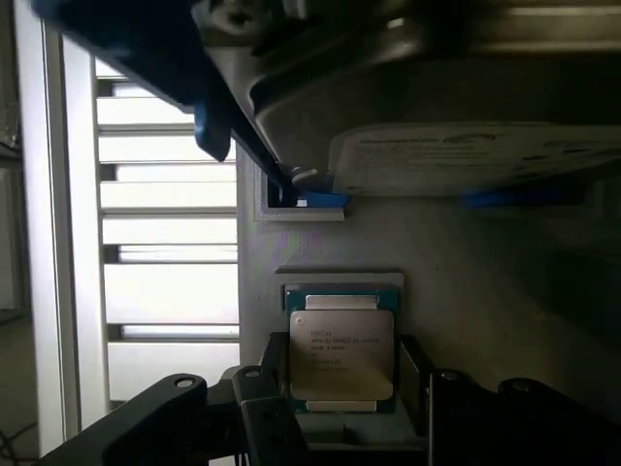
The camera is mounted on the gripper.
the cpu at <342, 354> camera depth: 14.3 cm
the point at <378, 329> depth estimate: 14.4 cm
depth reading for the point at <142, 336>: 19.4 cm
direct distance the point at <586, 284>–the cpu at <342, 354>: 10.2 cm
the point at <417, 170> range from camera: 9.6 cm
